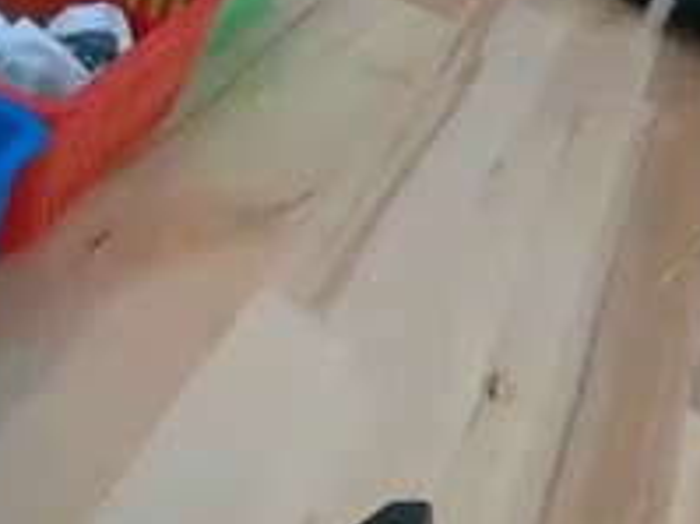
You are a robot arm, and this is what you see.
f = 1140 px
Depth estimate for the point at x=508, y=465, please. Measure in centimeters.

Around 30.4 cm

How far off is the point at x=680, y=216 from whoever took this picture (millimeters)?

Around 431 mm

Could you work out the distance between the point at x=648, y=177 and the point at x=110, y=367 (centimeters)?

Around 24.1 cm

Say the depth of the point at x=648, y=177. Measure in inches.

Around 17.7 in

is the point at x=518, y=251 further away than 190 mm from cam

Yes

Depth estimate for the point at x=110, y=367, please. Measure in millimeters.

Around 299 mm

